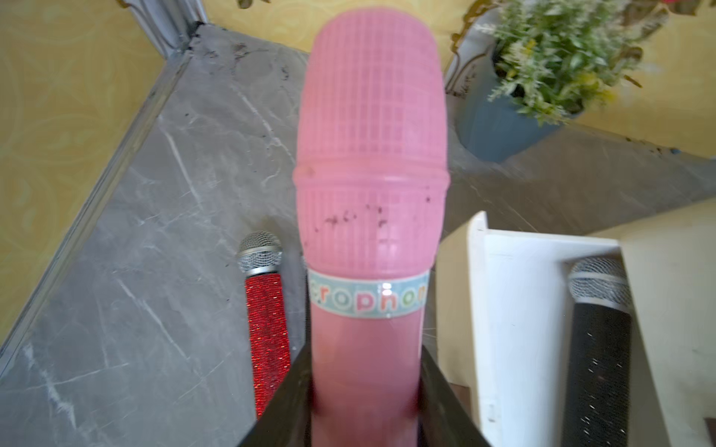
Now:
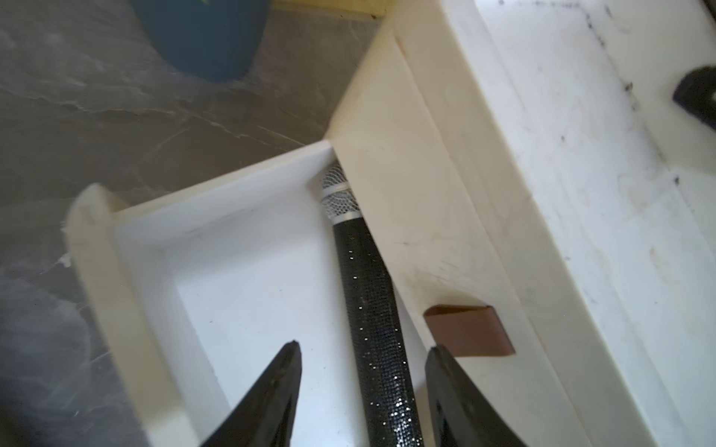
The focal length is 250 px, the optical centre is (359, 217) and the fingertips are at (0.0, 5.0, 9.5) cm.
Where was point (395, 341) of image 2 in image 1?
[619, 426]
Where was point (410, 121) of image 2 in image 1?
out of view
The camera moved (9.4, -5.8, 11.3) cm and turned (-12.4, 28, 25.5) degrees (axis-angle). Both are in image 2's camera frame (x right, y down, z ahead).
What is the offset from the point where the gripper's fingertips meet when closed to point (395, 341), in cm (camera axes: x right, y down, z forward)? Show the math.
In image 1: (619, 426)
Lens distortion: small
Without the rotation = (619, 426) rotated by (12.4, -28, -25.5) degrees = (461, 244)
Disparity in y = 244 − 341 = -97 px
Pixels from centre = 244 − 217 = 27 px
Depth = (focal length × move down − pixels from centre × move ahead) ÷ disparity = (250 × (-5.8) − 27 × 11.3) ÷ (-97) = (-1450 − 305.1) ÷ (-97) = -1755.1 ÷ (-97) = 18.1 cm
Right of the camera ≈ 2.5 cm
Down from the camera ≈ 8.5 cm
From the fingertips = (right, down, depth) − fingertips = (2.5, 8.5, 18.1) − (0.0, 5.0, 9.5) = (2.5, 3.5, 8.6) cm
Between the fingers? no
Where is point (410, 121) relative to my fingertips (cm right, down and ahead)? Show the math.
In image 1: out of view, so can't triangulate
Depth by eye ≈ 10.4 cm
Right of the camera ≈ 2.1 cm
Down from the camera ≈ -3.7 cm
From the fingertips = (right, down, depth) − fingertips = (2.1, -3.7, 10.4) − (0.0, 5.0, 9.5) = (2.1, -8.7, 0.9) cm
Between the fingers? no
